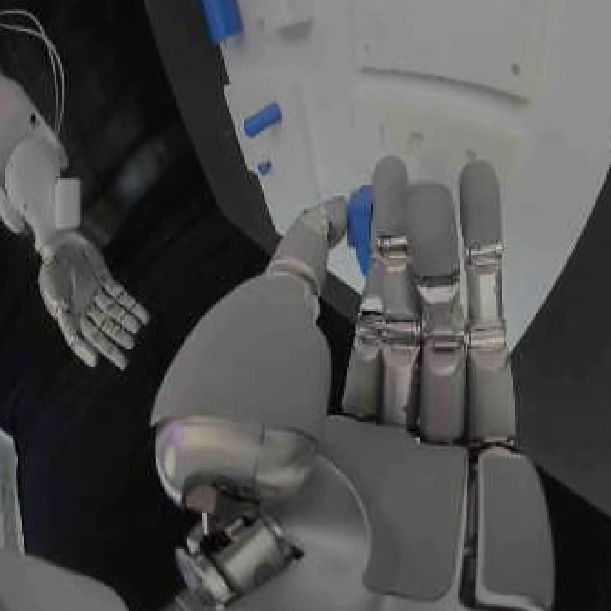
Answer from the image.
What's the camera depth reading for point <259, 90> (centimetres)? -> Roughly 23 cm from the viewpoint.
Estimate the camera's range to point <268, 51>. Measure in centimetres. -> 19 cm, roughly.
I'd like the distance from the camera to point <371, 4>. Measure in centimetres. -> Close to 10 cm.
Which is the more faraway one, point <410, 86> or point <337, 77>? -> Point <337, 77> is further.
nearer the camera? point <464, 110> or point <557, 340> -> Pretty sure it's point <464, 110>.
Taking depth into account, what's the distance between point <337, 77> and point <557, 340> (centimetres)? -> About 25 cm, straight-line.
